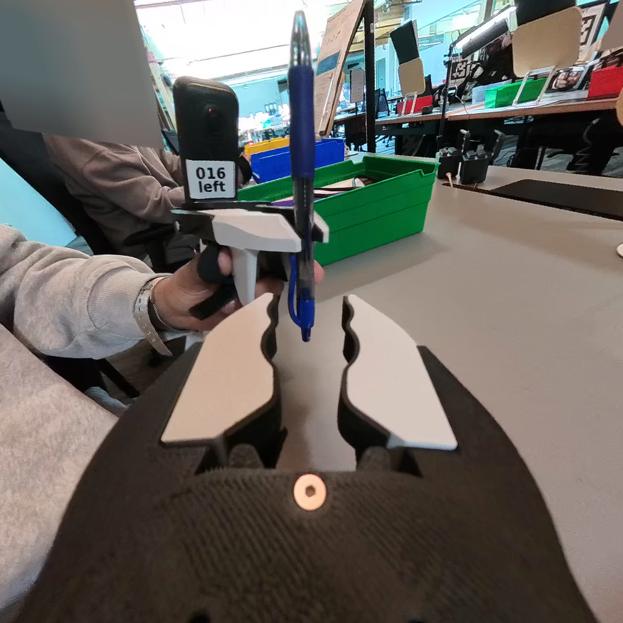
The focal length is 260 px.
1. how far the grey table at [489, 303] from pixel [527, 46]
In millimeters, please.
2068 millimeters
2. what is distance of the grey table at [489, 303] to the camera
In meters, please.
Roughly 0.280 meters from the viewpoint.
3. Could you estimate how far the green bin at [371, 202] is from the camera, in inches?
14.6 inches or so.
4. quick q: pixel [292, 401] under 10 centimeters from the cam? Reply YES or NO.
NO.
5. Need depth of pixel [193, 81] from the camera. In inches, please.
About 7.1 inches from the camera.
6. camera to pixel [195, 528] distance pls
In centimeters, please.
It's about 4.5 centimeters away.
